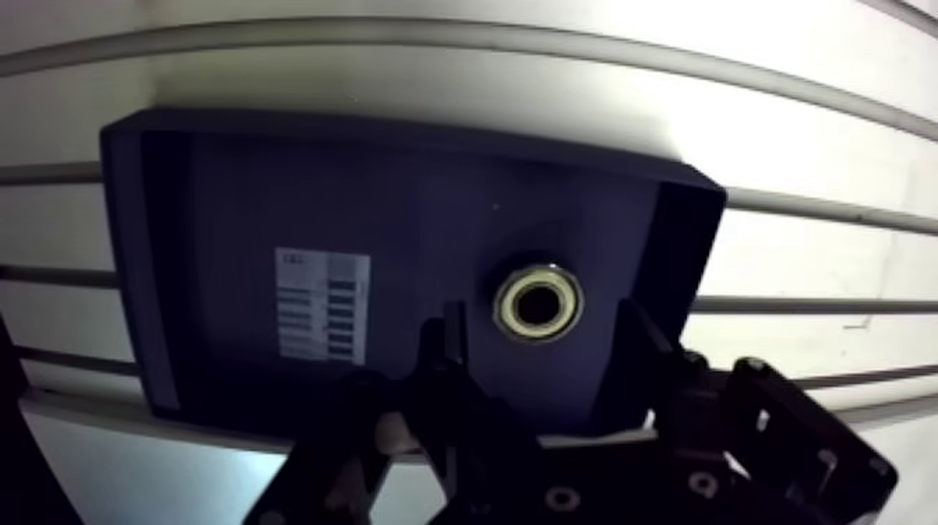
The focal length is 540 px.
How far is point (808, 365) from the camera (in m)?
0.237
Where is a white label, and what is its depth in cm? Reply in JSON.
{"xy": [320, 275], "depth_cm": 19.8}
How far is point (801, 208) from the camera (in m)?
0.201
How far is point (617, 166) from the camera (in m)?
0.167
